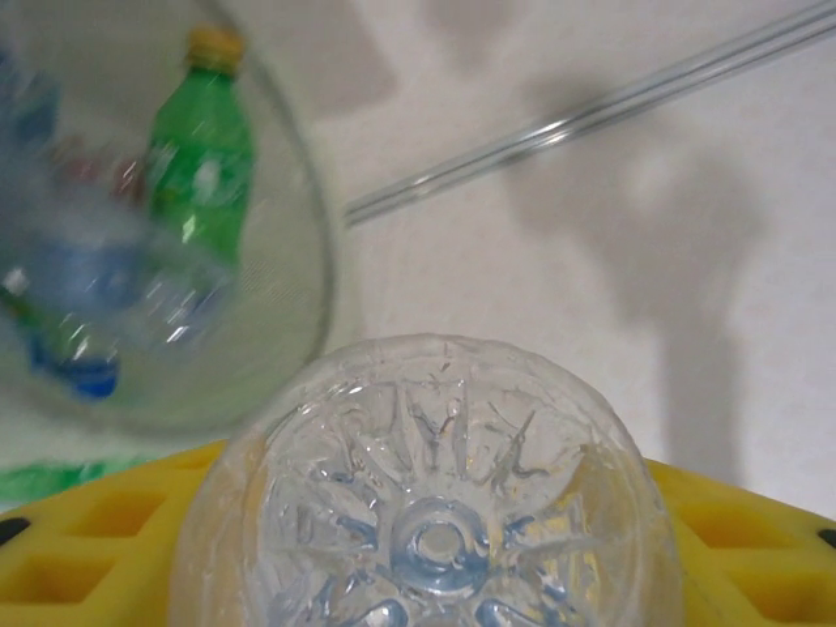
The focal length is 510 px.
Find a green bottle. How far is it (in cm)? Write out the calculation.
Location: (201, 156)
Opposite edges: (189, 241), (219, 30)
Span in the image = sqrt((219 - 189)**2 + (241 - 30)**2) = 213 px
True span ~ 12.4 cm
Depth = focal length * true span / span in the image = 510 * 12.4 / 213 = 29.7 cm
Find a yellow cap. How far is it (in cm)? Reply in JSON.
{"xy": [216, 48], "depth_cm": 29.2}
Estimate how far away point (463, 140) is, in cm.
80.5
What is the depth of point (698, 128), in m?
0.72
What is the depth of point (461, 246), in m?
0.86
